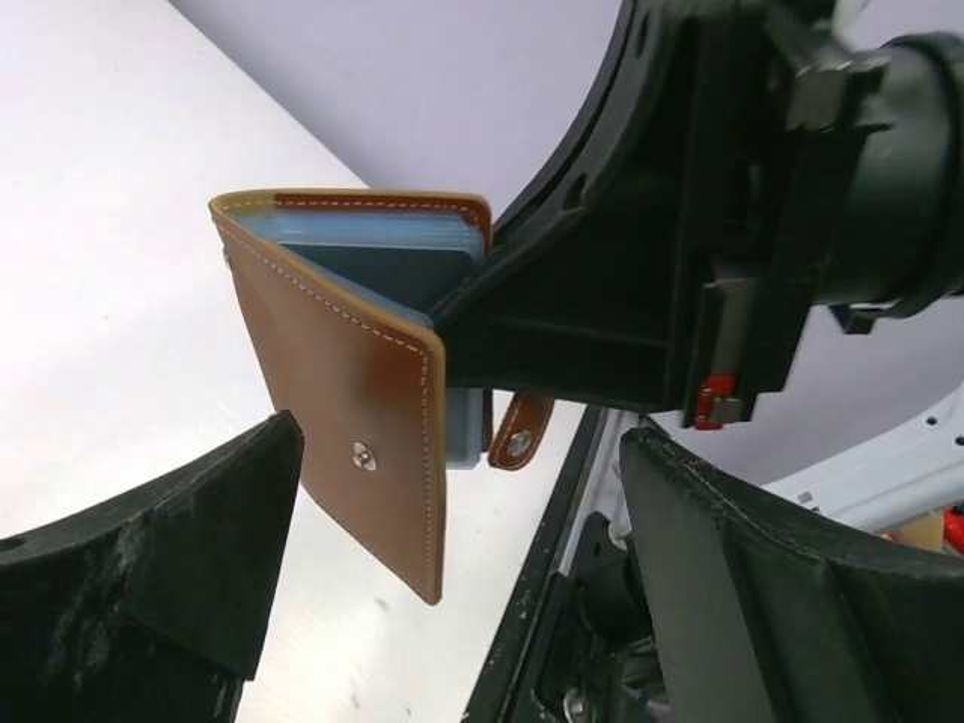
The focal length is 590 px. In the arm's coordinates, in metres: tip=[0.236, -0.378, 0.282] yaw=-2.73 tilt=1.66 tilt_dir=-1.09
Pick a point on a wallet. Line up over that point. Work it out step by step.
Wallet: at (363, 315)
Going straight down, the gripper lands at: (460, 443)
Offset right in the image ≈ -0.039 m
Offset up in the image ≈ -0.002 m
Image right, in the arm's axes = (cos(yaw), sin(yaw)) = (cos(-2.73), sin(-2.73)) = (-0.916, -0.400)
Image up, in the arm's axes = (-sin(yaw), cos(yaw)) = (0.400, -0.916)
Move = offset right × image right + offset up × image up = -0.039 × (-0.916, -0.400) + (-0.002) × (0.400, -0.916) = (0.035, 0.017) m
Target = tip + move = (0.236, -0.378) + (0.035, 0.017) = (0.271, -0.361) m
Distance to move = √(0.035² + 0.017²) = 0.039 m
Lined up before the move (within 0.02 m)? 0.039 ≥ 0.02, so no
